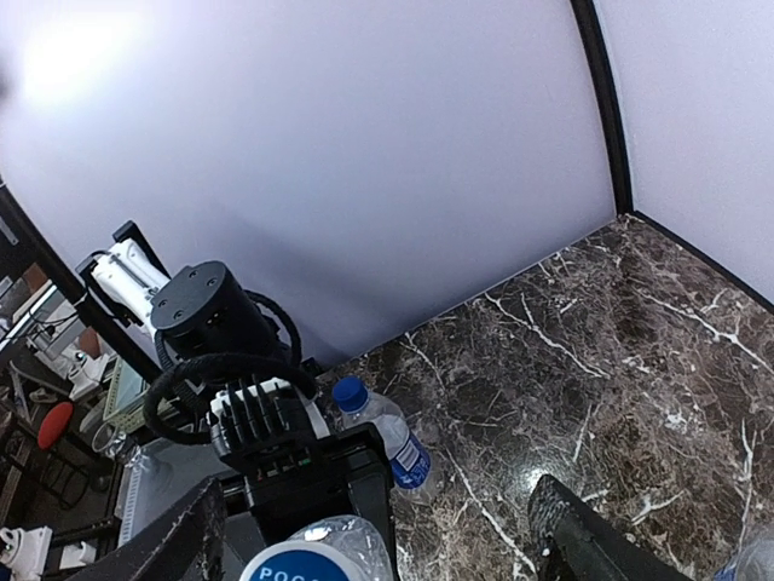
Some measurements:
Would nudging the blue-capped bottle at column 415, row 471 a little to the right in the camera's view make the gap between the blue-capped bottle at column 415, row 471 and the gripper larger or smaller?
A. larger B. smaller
A

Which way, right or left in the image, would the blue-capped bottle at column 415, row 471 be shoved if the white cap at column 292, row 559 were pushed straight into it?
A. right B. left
A

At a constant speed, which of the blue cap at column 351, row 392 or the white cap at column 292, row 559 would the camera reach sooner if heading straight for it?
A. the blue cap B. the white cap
B

